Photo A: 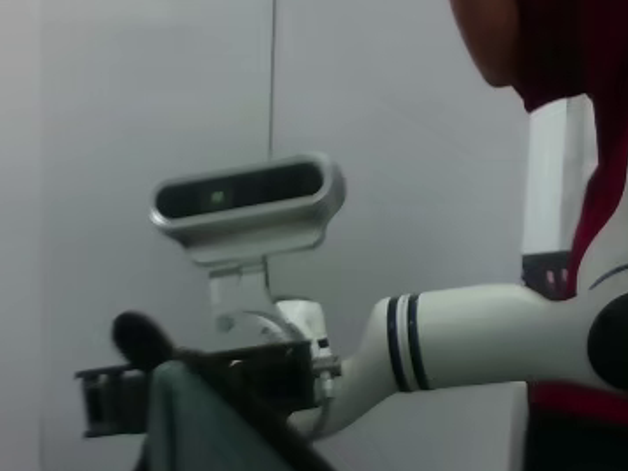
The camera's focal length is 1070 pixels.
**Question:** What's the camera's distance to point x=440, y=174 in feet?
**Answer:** 4.2

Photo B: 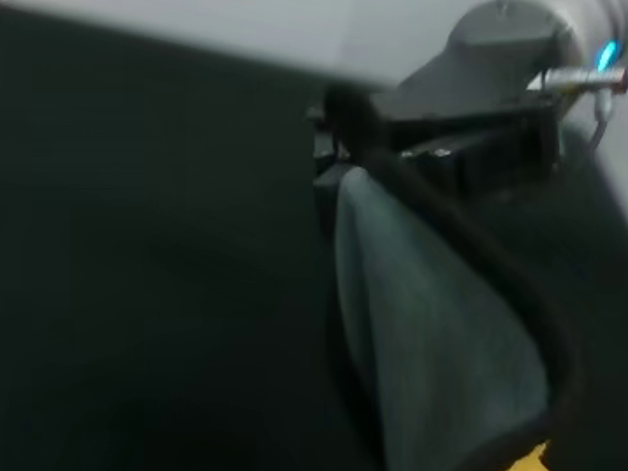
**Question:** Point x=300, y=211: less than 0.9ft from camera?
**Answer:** no

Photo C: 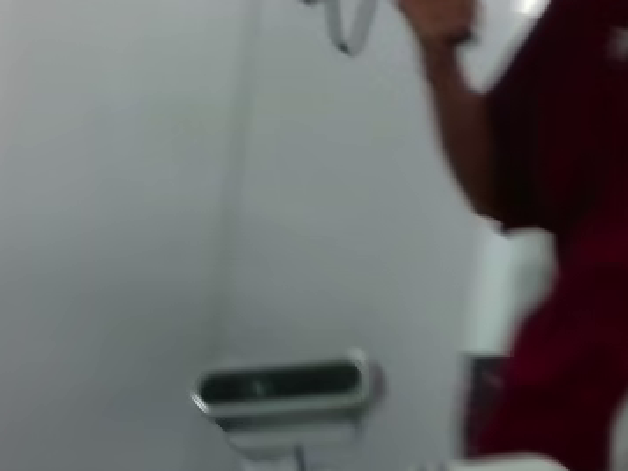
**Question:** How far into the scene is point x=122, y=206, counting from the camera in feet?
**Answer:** 3.3

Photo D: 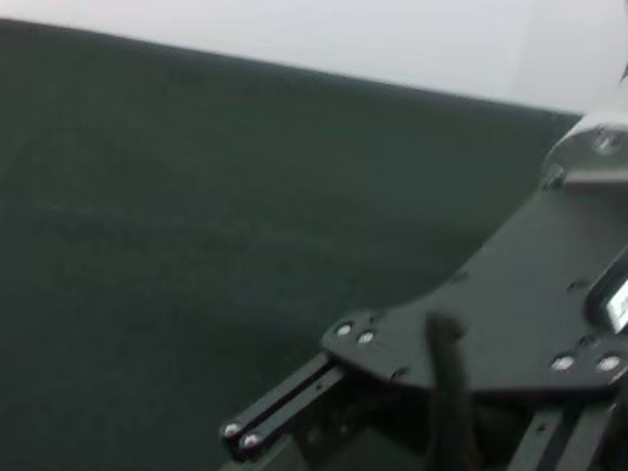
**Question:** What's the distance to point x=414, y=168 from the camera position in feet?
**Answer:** 2.0

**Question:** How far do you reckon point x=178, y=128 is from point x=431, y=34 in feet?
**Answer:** 0.6

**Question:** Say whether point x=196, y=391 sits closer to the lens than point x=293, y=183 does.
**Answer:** yes

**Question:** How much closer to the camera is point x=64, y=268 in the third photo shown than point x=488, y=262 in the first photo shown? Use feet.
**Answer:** 1.2

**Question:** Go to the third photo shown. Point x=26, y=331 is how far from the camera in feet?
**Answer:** 3.0

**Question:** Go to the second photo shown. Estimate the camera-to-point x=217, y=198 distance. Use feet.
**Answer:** 2.1

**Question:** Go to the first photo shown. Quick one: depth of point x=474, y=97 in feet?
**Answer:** 4.2

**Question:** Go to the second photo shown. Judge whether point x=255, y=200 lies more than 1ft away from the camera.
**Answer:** yes

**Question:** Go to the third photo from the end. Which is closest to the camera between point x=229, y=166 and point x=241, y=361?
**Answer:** point x=241, y=361

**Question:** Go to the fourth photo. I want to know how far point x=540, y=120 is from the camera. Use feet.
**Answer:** 2.2

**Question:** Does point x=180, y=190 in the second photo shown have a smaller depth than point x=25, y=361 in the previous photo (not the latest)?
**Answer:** yes

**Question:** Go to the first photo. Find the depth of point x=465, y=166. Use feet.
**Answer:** 4.3

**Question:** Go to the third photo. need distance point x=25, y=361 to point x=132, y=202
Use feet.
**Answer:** 0.6

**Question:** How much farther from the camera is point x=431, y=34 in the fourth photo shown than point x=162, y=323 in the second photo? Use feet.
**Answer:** 0.6

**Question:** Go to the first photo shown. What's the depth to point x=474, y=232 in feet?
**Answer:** 4.3

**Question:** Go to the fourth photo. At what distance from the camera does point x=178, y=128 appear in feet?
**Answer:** 2.0

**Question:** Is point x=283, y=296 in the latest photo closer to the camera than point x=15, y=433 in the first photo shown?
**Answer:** yes

